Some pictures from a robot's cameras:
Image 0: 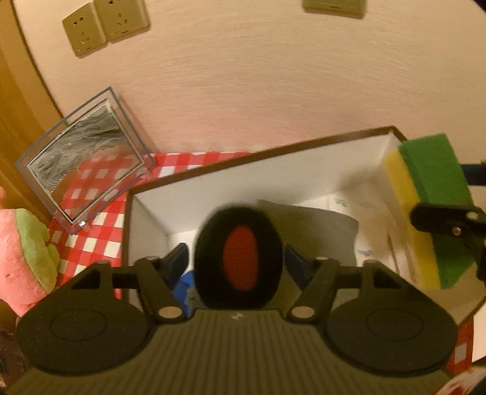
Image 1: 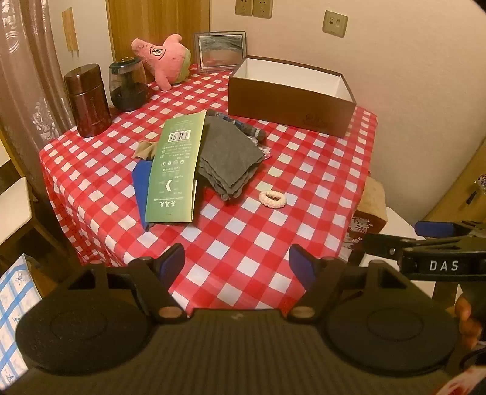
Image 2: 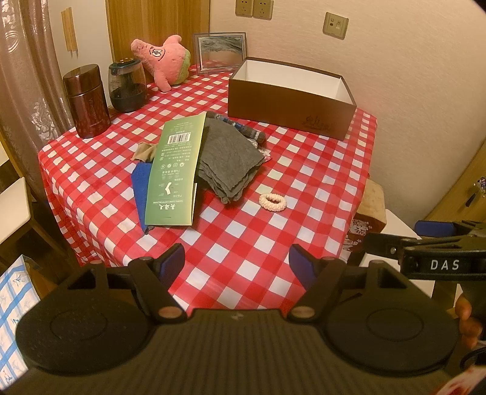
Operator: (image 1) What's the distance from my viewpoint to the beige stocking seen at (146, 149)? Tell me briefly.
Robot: Roughly 44.0 centimeters from the viewpoint.
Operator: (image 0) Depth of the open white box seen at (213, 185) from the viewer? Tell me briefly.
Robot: Approximately 25.5 centimeters.
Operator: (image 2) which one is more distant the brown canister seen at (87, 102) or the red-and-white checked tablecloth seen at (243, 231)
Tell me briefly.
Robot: The brown canister is the farther one.
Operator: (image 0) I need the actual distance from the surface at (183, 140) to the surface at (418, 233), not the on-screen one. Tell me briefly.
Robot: Roughly 40.1 centimeters.
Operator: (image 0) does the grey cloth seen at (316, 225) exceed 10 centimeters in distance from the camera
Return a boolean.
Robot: true
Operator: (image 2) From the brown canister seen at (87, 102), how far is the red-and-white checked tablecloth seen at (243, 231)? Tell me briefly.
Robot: Looks like 51.2 centimeters.
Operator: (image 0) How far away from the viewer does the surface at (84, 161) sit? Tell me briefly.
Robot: Roughly 32.1 centimeters from the viewpoint.
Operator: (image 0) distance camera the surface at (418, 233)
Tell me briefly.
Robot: Somewhere near 11.3 centimeters.
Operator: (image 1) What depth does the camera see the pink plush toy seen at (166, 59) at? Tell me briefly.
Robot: The pink plush toy seen at (166, 59) sits about 64.5 centimeters away.
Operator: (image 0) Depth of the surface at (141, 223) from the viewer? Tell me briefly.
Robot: 23.7 centimeters.
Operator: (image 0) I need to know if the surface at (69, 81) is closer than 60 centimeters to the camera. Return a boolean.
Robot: true
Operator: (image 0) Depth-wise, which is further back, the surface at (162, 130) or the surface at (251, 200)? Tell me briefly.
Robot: I think the surface at (162, 130).
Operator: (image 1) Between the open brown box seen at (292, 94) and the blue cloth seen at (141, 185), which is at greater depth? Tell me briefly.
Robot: The open brown box is further away.
